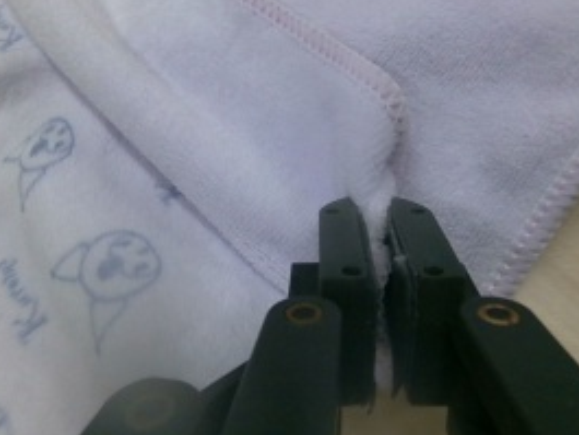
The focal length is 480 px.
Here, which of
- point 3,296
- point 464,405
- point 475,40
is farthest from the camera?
point 3,296

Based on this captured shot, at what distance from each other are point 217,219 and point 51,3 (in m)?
0.119

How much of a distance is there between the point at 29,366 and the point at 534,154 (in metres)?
0.143

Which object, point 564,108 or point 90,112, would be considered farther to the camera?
point 90,112

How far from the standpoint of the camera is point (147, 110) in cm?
16.1

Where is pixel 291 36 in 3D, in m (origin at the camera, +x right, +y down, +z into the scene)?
(0.001, -0.057, 0.149)

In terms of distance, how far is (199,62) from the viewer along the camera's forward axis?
0.164 meters

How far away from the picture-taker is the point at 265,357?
61 millimetres

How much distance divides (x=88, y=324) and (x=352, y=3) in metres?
0.123

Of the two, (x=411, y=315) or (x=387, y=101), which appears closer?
(x=411, y=315)

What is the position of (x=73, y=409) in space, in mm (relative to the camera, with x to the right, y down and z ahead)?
(-54, 48, 124)

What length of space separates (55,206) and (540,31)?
0.153 m

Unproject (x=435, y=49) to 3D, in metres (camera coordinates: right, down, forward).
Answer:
(0.040, -0.046, 0.127)

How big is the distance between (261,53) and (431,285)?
10.7 centimetres

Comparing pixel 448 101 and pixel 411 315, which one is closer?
pixel 411 315

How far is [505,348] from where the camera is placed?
0.195ft

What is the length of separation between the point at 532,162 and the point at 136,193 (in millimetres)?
117

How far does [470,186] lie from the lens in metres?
0.111

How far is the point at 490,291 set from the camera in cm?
10.1

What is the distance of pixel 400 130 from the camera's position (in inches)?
4.66

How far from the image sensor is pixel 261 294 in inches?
4.80

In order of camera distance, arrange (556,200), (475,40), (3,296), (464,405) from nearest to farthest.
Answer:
1. (464,405)
2. (556,200)
3. (475,40)
4. (3,296)

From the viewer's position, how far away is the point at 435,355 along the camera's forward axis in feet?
0.246
